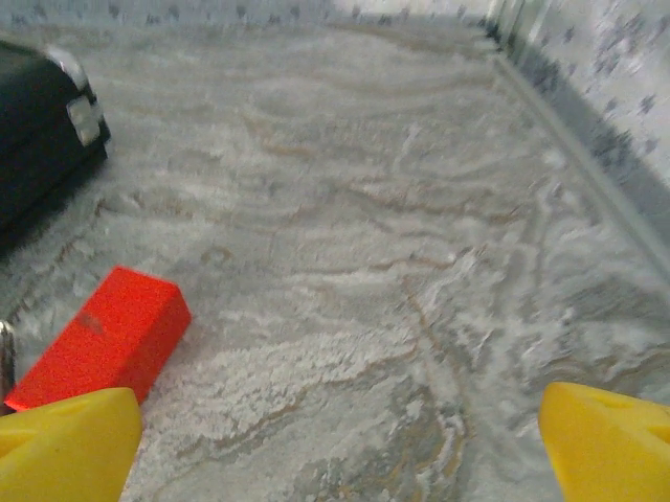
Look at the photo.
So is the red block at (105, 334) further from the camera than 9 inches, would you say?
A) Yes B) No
B)
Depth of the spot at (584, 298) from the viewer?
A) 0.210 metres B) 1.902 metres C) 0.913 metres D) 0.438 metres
A)
